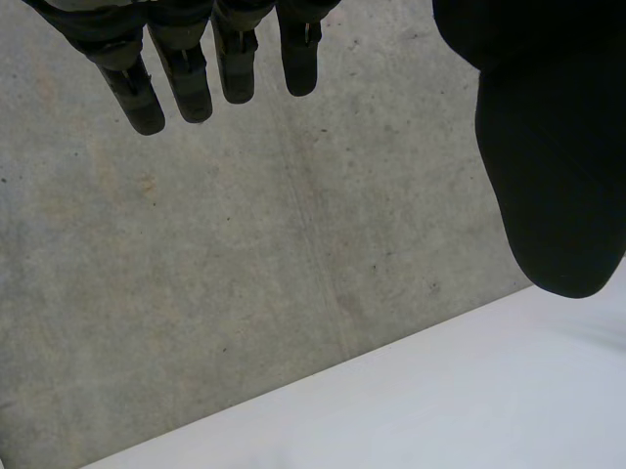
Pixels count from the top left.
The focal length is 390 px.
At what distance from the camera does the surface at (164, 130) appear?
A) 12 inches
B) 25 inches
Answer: B
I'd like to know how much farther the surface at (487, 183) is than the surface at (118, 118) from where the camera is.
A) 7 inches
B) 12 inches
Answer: A
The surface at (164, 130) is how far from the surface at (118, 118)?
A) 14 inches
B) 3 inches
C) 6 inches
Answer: B
